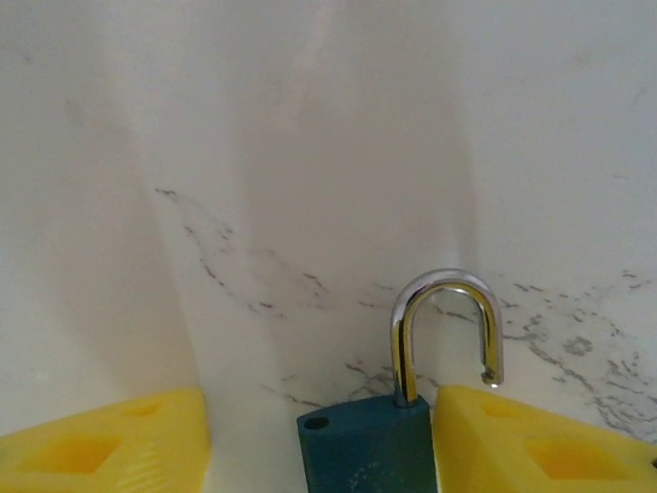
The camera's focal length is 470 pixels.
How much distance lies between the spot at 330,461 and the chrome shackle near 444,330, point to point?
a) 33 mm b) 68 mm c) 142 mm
a
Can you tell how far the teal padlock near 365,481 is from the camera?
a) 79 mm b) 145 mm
a
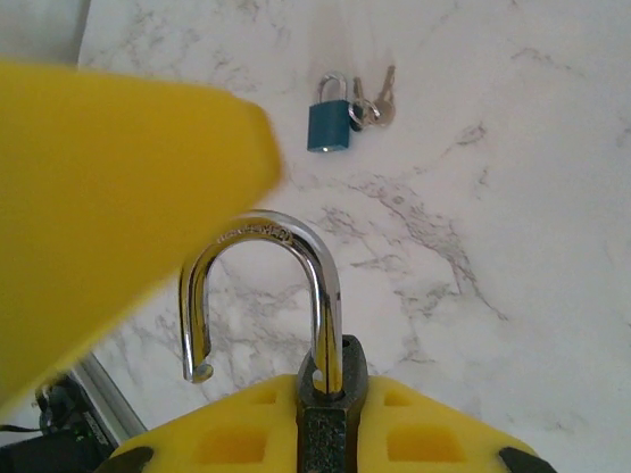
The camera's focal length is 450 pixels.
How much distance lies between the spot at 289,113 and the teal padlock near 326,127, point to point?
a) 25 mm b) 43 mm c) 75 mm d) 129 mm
b
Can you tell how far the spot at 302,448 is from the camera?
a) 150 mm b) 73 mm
b
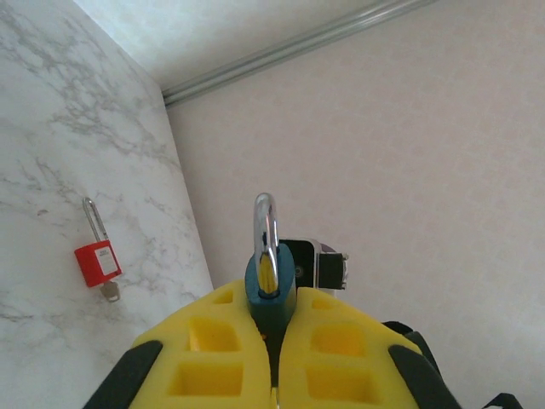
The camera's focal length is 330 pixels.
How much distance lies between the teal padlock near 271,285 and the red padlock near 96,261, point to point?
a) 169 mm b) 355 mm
b
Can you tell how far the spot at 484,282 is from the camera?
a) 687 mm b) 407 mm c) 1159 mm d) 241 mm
a
